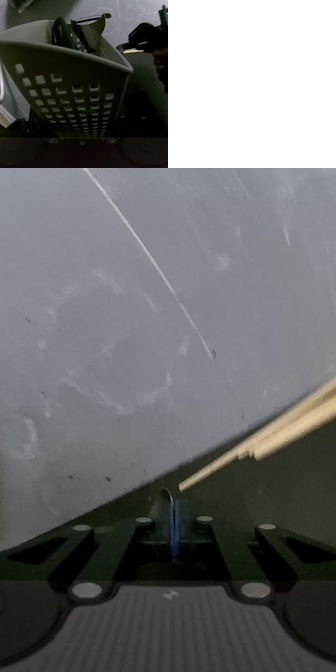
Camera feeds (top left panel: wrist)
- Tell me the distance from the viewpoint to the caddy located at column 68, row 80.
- 0.06m
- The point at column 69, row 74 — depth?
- 0.05m
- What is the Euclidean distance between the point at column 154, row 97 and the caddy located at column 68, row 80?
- 0.27m
